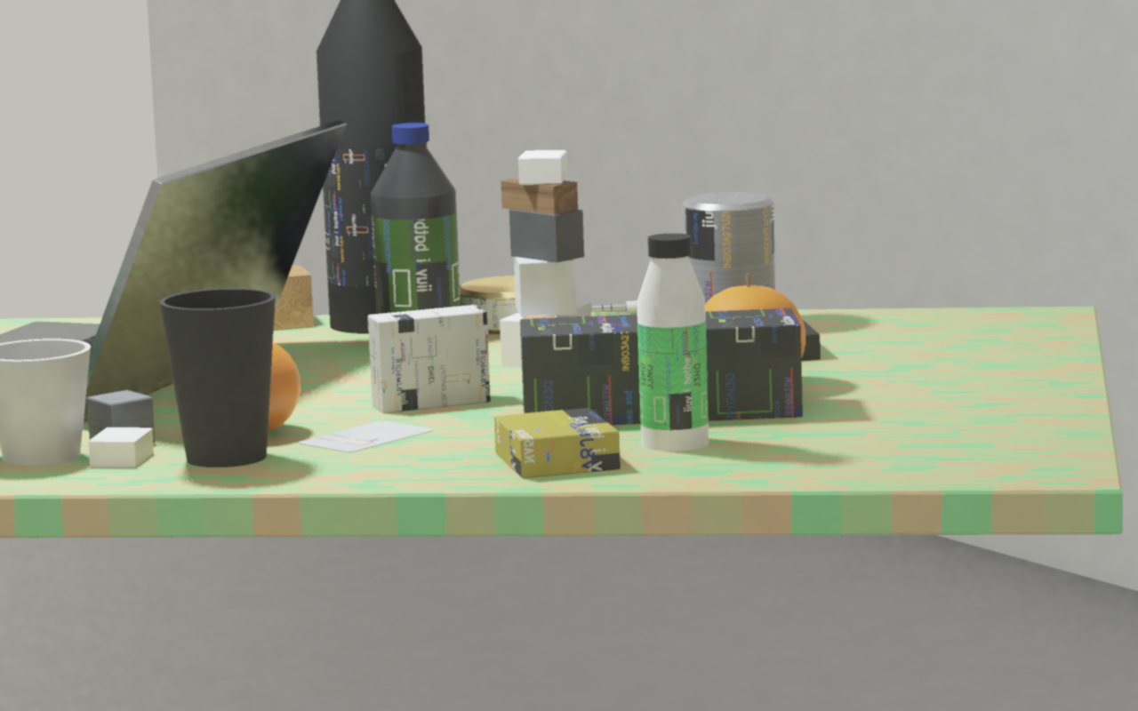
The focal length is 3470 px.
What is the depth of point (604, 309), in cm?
292.6
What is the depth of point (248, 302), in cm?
245.5
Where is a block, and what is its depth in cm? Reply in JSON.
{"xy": [544, 287], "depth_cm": 272.5}
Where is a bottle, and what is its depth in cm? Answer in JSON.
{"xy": [414, 228], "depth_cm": 278.9}
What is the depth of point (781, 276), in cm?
589.8
